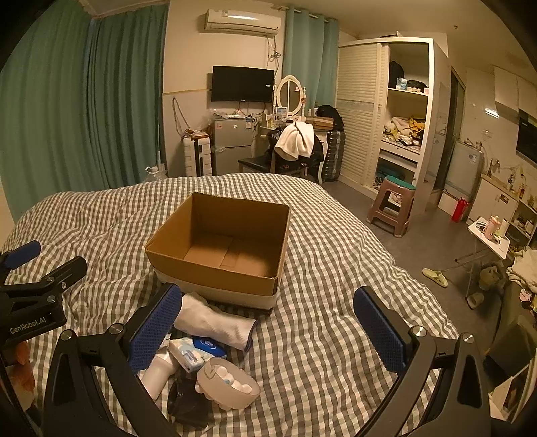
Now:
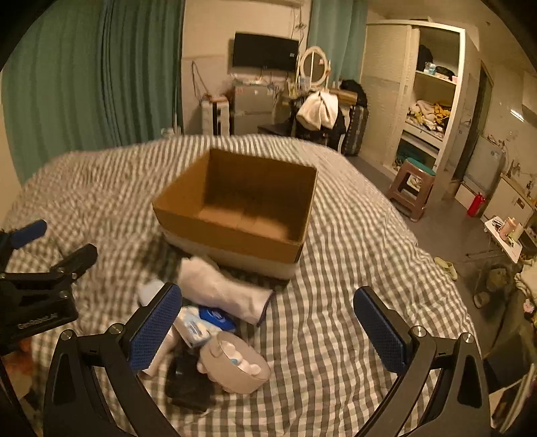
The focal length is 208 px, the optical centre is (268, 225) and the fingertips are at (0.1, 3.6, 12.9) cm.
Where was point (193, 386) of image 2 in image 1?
[193, 405]
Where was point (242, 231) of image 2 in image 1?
[225, 270]
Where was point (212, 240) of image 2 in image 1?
[199, 279]
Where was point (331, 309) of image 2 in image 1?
[312, 332]
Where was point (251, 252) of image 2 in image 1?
[234, 288]
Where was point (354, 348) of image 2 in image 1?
[337, 364]
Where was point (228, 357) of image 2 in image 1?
[221, 378]
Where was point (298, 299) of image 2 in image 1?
[280, 325]
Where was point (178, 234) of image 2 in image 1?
[168, 274]
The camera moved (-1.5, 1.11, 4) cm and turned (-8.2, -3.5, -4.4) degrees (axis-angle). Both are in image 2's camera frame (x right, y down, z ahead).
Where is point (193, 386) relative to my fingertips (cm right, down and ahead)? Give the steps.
In image 1: (193, 405)
Lens distortion: too large to triangulate
Depth: about 18.5 cm
Right of the camera: about -9.3 cm
Down from the camera: about 19.7 cm
From the fingertips = (right, down, depth) - fingertips = (-9.3, 19.7, 18.5) - (0.1, 3.6, 12.9) = (-9.4, 16.1, 5.6) cm
If I closed now, would that point be between the fingertips? no
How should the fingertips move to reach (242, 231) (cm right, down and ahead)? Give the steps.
In image 1: (225, 270)
Lens distortion: small
Without the rotation = (225, 270) rotated by (8.2, 3.5, 4.4) degrees = (237, 236)
Shift in x = 237 - 242 = -5 px, too small to triangulate
Depth: about 24.3 cm
Right of the camera = (x - centre x) * depth / focal length = (242 - 268) * 24.3 / 208 = -3.0 cm
Down from the camera = (y - centre y) * depth / focal length = (231 - 225) * 24.3 / 208 = 0.7 cm
From the fingertips = (right, down, depth) - fingertips = (-3.0, 0.7, 24.3) - (0.1, 3.6, 12.9) = (-3.1, -2.9, 11.4) cm
If I closed now, would that point be between the fingertips? no
